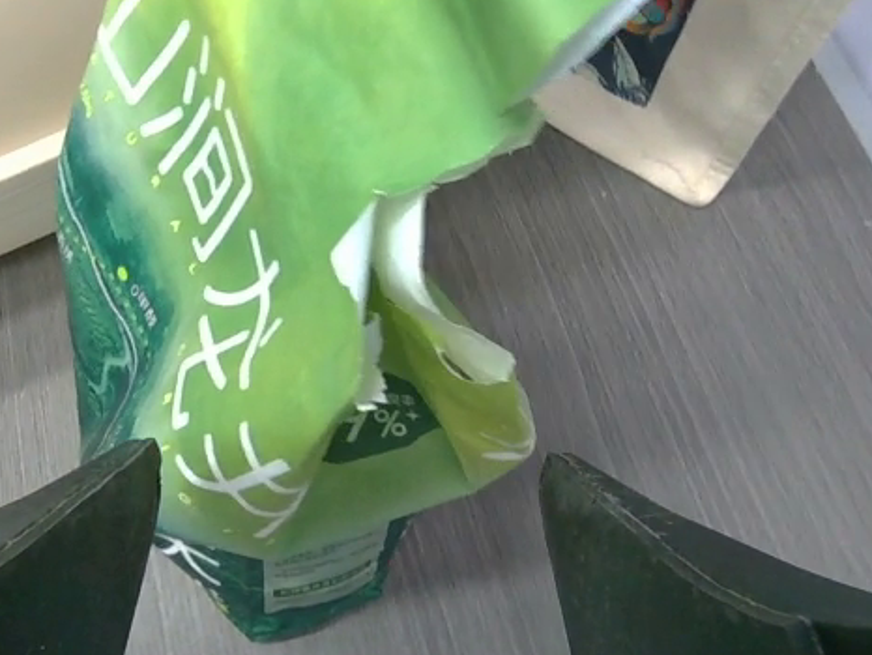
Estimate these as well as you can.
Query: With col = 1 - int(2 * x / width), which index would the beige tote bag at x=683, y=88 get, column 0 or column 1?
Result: column 0
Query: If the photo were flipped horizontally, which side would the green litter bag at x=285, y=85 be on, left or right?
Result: right
